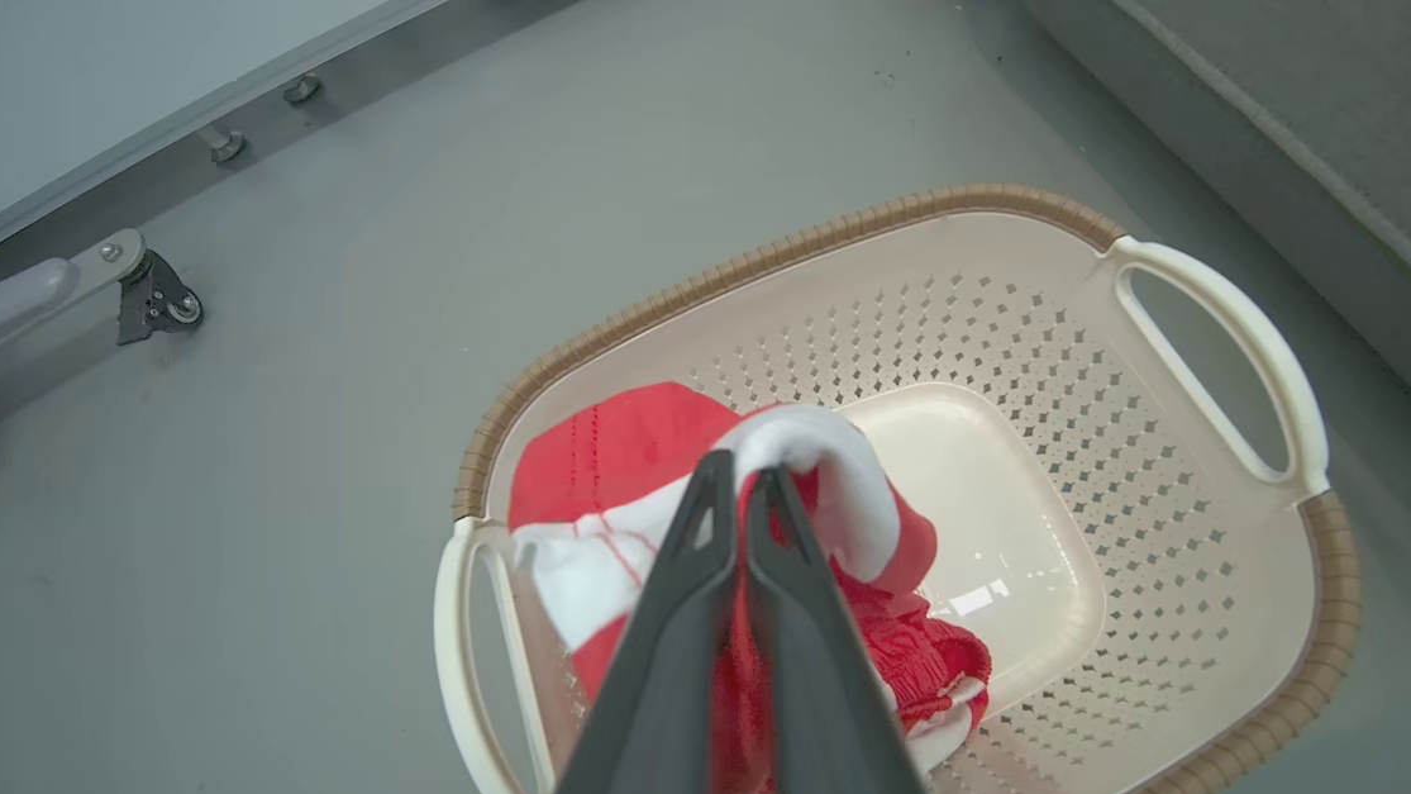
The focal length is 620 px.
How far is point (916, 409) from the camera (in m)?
0.387
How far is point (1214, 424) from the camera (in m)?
0.240
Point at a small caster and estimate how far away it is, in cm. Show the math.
Pixel: (161, 296)
Opposite edges: (144, 254), (161, 331)
Apparent size = √((161 - 144)² + (331 - 254)²) = 79 px
Actual size ≈ 6.1 cm
Depth = focal length · actual size / apparent size = 620 · 6.1 / 79 = 47.9 cm
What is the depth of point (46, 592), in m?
0.474
